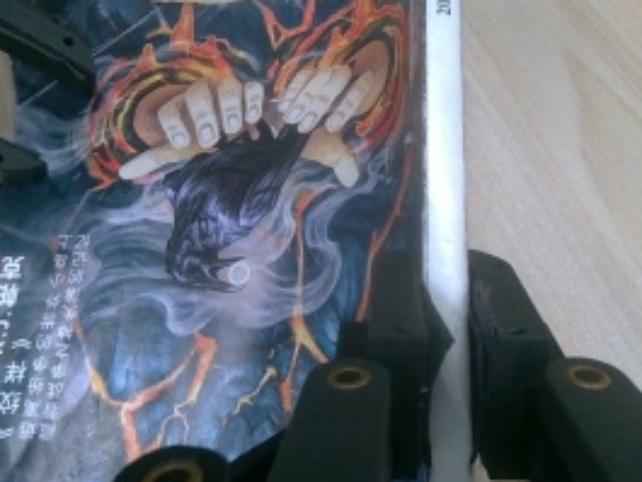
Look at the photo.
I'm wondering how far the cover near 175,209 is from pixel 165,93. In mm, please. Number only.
45
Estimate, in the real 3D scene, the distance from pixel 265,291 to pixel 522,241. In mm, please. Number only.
77
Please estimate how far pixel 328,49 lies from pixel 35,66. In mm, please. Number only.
98
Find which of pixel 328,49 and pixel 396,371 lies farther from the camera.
pixel 328,49
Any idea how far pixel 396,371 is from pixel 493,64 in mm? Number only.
133
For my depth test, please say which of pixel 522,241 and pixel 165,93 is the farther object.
pixel 165,93
